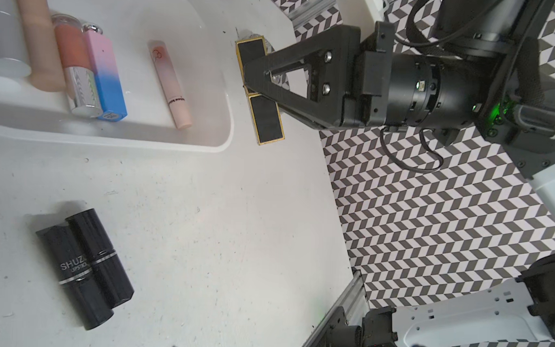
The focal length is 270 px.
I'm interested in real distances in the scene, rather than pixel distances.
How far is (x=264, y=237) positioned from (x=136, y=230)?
0.223 meters

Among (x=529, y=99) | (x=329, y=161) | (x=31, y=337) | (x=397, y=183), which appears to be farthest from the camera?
(x=329, y=161)

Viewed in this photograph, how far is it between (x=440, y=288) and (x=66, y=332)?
0.811 metres

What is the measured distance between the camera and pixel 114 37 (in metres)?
0.309

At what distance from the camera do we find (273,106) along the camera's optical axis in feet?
0.749

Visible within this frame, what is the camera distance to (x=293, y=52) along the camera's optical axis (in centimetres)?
21.4

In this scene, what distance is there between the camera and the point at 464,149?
0.674m

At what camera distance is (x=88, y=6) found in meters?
0.286

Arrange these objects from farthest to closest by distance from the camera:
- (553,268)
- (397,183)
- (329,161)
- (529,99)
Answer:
1. (329,161)
2. (397,183)
3. (553,268)
4. (529,99)

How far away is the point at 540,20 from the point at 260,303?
0.406 metres

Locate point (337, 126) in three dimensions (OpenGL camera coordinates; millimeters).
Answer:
(47, 33, -215)

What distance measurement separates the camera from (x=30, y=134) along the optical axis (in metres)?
0.163

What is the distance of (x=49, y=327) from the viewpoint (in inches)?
7.52

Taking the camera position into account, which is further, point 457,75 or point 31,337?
point 457,75

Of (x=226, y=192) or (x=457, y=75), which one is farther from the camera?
(x=226, y=192)

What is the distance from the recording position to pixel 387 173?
76.8 centimetres

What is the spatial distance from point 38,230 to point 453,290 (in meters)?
0.850

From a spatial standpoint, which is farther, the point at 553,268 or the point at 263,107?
the point at 553,268

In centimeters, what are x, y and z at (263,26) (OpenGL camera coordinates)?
(-3.0, 31.5, -66.6)

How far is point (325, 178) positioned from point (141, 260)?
580mm

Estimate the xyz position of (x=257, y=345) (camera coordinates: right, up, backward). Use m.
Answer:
(-0.028, -0.228, -0.364)

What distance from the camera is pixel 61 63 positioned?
237mm

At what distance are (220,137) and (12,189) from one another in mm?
186
